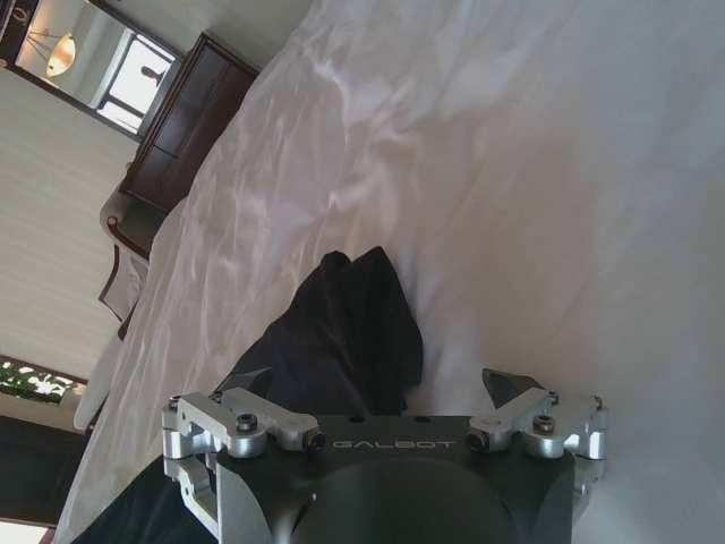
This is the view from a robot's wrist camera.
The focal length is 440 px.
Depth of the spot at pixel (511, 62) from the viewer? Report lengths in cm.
Approximately 29.5 cm.

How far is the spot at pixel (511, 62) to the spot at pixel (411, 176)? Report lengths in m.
Looks like 0.102 m.

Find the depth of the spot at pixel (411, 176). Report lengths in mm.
It's 346 mm away.

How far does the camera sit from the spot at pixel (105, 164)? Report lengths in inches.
It's roughly 128.1 in from the lens.

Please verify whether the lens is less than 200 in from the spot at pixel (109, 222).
Yes

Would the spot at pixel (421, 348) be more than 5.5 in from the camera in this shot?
Yes

